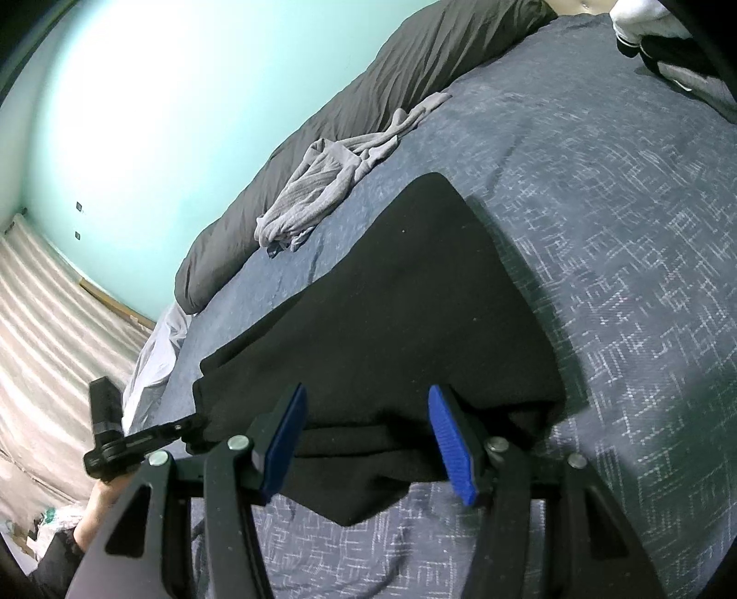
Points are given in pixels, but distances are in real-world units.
Query: What distance is there between the point at (348,174) and the point at (241,120)?
Result: 69.2 cm
Query: Give me the direct distance from the point at (263,300) to the point at (502,224).
Result: 47.6 cm
Query: Depth reading at the point at (348,174)?
Result: 55.3 cm
Query: How far away does the point at (502,224) sit from the point where this was shot?
Result: 20.2 cm
